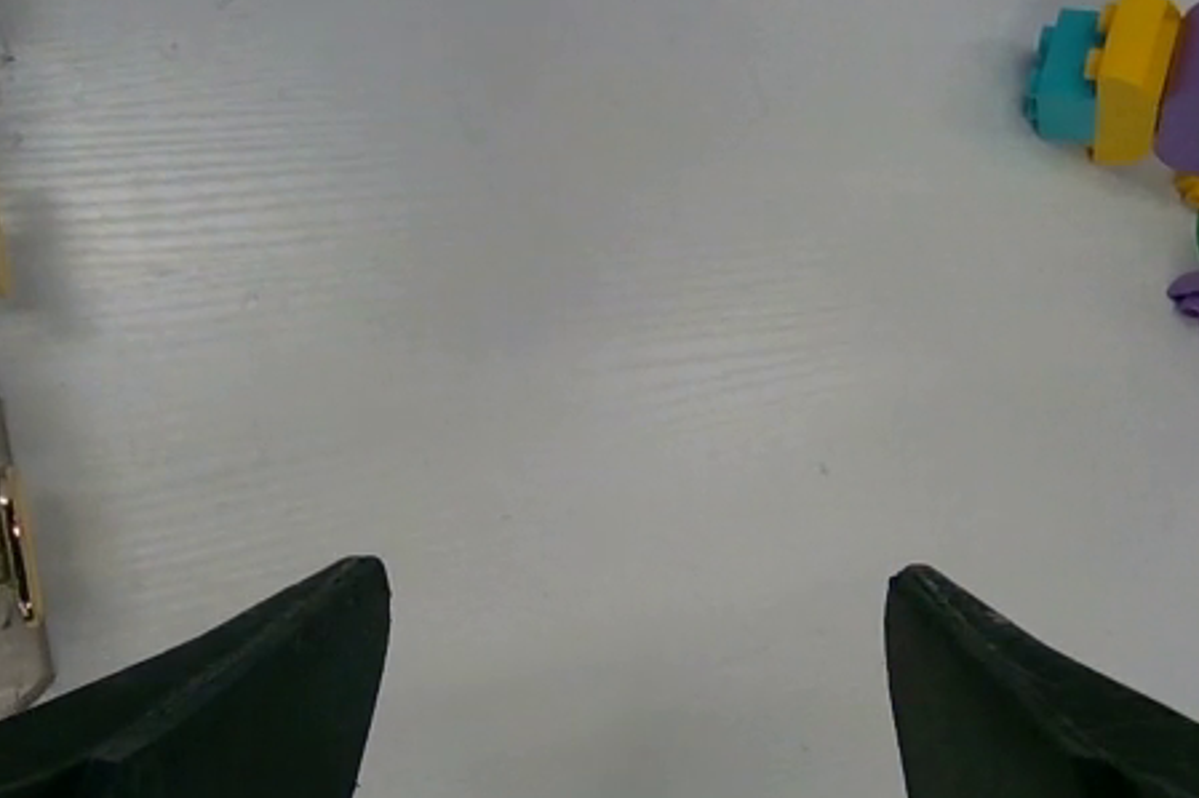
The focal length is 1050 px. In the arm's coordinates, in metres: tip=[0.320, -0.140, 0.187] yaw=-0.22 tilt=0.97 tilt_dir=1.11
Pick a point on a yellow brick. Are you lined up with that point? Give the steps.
Yellow brick: pixel (1144, 20)
Going straight down, the gripper lands at: (460, 543)
Offset right in the image: about 0.198 m
Offset up in the image: about 0.163 m
Image right, in the arm's axes = (cos(yaw), sin(yaw)) = (cos(-0.22), sin(-0.22)) = (0.976, -0.218)
Image up, in the arm's axes = (-sin(yaw), cos(yaw)) = (0.218, 0.976)
Move = offset right * image right + offset up * image up = 0.198 * (0.976, -0.218) + 0.163 * (0.218, 0.976) = (0.229, 0.116) m
Target = tip + move = (0.320, -0.140) + (0.229, 0.116) = (0.549, -0.024) m
Length of the move = sqrt(0.229^2 + 0.116^2) = 0.257 m
Lined up (within 0.02 m)? 0.257 >= 0.02, so no
